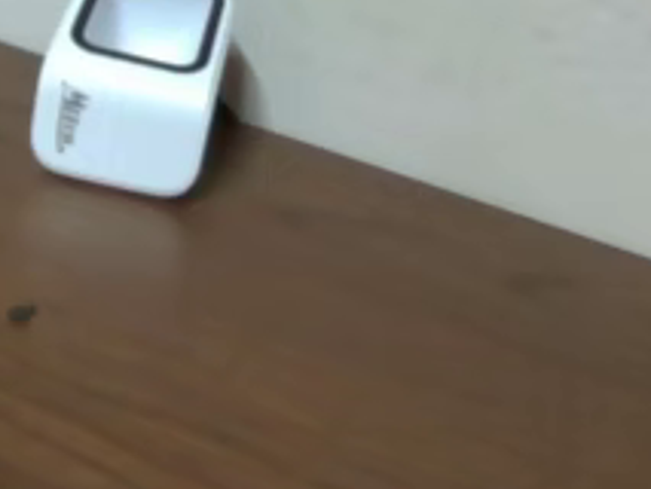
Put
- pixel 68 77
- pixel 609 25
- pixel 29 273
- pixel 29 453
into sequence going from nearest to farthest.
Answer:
pixel 29 453 → pixel 29 273 → pixel 68 77 → pixel 609 25

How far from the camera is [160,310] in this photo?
425 millimetres

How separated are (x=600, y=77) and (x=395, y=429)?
268 mm

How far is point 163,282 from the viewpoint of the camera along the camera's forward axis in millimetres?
444

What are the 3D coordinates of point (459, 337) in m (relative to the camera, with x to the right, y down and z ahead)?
(0.063, 0.044, 0.465)

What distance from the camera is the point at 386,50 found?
58.2 cm

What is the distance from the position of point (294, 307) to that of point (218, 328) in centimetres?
4.4

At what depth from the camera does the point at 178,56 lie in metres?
0.508

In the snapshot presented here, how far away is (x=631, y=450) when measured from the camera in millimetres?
420

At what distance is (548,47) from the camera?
561mm

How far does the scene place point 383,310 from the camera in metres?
0.470

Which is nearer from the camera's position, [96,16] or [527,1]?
[96,16]

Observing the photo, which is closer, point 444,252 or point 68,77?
point 68,77

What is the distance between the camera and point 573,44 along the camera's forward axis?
0.558 meters

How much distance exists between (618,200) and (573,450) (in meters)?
0.223

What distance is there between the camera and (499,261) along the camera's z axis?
0.544 meters

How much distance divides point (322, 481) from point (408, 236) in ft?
0.694

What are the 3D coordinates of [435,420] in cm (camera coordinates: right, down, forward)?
(4.5, 7.2, 40.5)

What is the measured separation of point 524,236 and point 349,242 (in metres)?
0.119

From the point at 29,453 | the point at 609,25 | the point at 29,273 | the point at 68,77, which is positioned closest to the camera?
the point at 29,453

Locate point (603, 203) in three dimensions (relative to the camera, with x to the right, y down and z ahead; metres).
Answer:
(0.165, -0.024, 0.592)

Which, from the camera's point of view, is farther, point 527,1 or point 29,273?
point 527,1

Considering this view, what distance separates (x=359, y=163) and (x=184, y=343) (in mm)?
232
